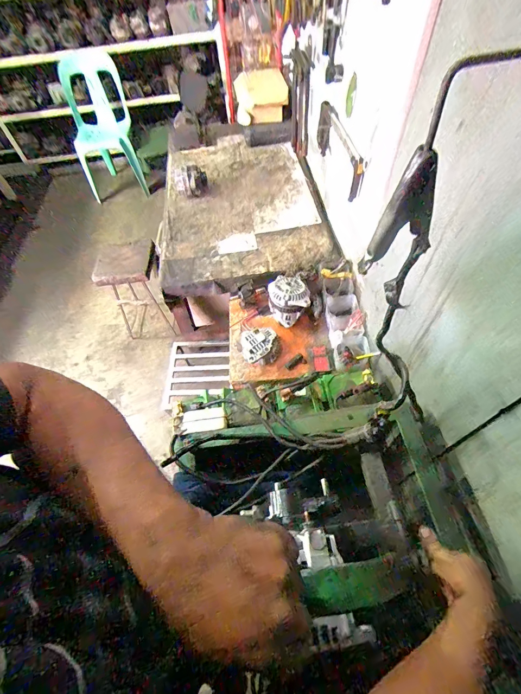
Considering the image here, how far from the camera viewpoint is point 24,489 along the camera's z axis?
0.259 metres

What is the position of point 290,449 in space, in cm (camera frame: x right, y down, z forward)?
(6.4, 22.3, 71.4)

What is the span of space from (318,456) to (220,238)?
1.139 metres

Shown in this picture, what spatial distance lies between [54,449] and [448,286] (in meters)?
0.664

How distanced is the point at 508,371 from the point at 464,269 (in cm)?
18.2

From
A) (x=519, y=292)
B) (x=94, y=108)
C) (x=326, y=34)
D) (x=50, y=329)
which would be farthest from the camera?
(x=94, y=108)

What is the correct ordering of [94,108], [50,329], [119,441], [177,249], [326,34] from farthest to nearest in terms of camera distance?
1. [94,108]
2. [50,329]
3. [177,249]
4. [326,34]
5. [119,441]

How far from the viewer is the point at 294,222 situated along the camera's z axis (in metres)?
1.447

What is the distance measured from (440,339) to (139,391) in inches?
57.60

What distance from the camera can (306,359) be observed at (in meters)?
1.166

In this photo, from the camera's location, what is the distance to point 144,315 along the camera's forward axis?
1.961 metres

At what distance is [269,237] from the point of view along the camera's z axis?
1.414m

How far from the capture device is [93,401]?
339mm

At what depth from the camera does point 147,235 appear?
2.304 meters

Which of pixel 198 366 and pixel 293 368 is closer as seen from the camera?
pixel 293 368

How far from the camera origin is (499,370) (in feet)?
1.770

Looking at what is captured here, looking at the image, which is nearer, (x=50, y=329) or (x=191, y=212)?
(x=191, y=212)

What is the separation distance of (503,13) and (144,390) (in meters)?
1.717

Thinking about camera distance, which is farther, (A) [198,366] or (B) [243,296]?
(A) [198,366]

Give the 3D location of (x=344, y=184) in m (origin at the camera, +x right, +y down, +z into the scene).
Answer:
(0.374, -0.720, 1.458)

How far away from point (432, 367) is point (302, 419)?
0.306 meters

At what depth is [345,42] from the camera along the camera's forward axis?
2.724 feet

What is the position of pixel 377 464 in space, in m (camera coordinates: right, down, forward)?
(0.242, 0.242, 0.678)
